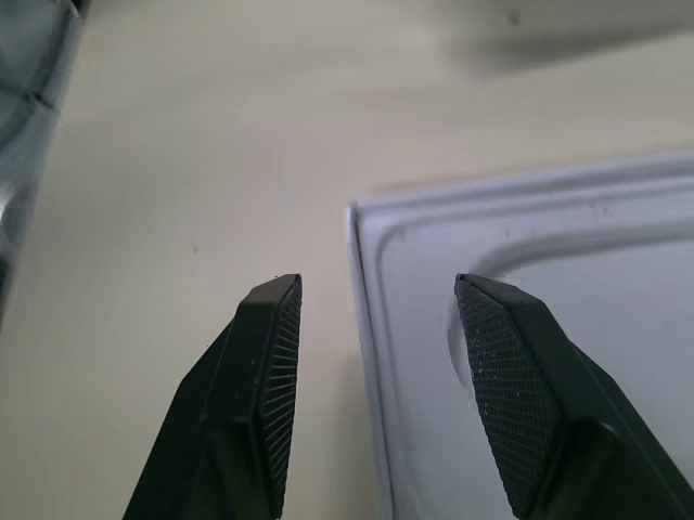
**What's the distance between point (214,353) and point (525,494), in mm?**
54 mm

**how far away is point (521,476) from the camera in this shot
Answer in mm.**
69 mm

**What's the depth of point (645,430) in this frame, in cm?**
5.8 cm

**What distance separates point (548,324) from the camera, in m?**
0.071 m

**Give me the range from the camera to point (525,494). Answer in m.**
0.067 m

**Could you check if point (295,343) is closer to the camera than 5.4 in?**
yes

